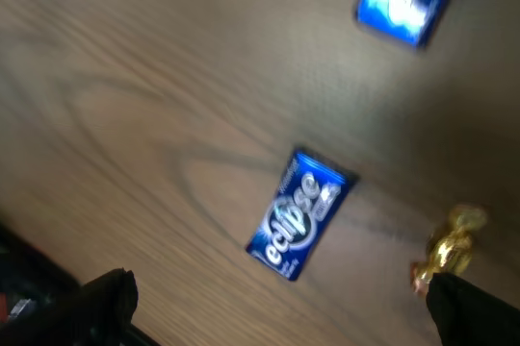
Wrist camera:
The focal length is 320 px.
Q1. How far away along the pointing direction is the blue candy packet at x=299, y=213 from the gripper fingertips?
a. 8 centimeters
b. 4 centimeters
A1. a. 8 centimeters

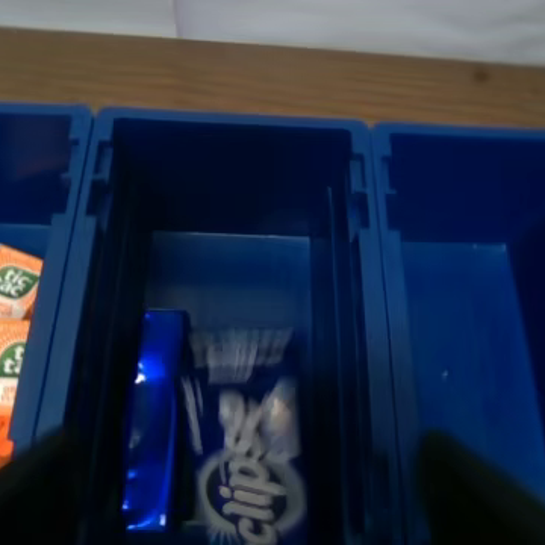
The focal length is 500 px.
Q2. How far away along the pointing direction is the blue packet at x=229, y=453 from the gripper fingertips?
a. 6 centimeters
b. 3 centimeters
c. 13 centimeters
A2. a. 6 centimeters

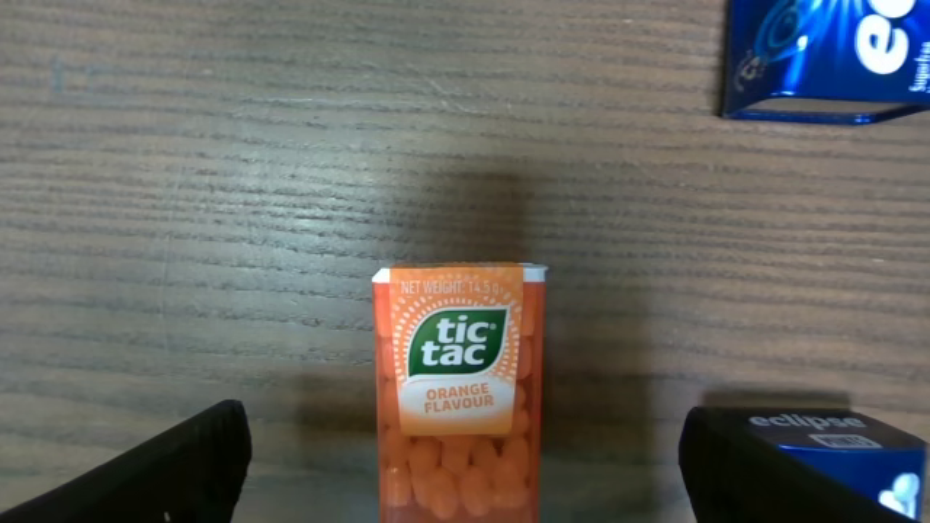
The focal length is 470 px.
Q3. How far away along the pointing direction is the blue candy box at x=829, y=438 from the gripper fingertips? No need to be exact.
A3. 1 centimeter

